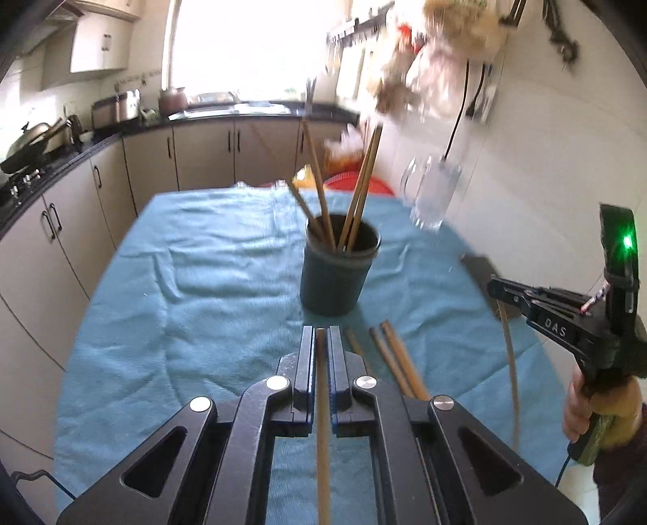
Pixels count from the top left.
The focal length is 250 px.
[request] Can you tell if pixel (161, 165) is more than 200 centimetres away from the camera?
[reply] No
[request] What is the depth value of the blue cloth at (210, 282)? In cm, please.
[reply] 30.8
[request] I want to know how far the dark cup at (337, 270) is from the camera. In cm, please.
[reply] 24.9
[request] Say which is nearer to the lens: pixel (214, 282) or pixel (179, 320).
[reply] pixel (179, 320)
